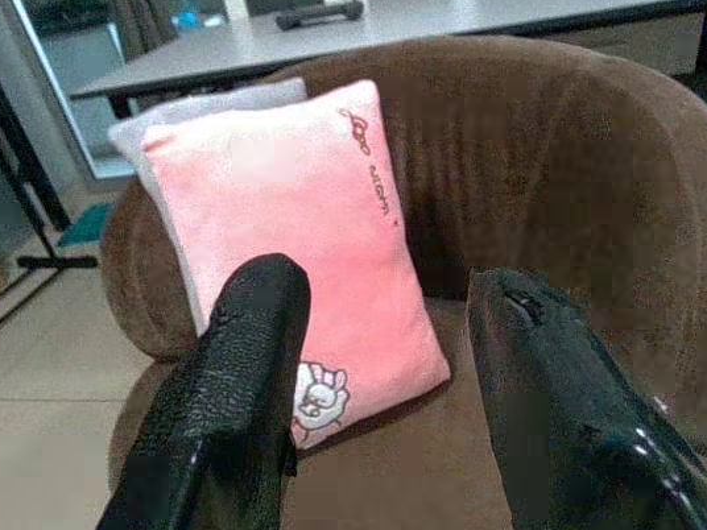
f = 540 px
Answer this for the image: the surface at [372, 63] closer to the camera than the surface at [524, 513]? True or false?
false
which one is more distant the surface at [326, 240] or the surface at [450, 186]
the surface at [450, 186]
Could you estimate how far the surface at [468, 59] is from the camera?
0.763 m
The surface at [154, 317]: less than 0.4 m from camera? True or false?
false
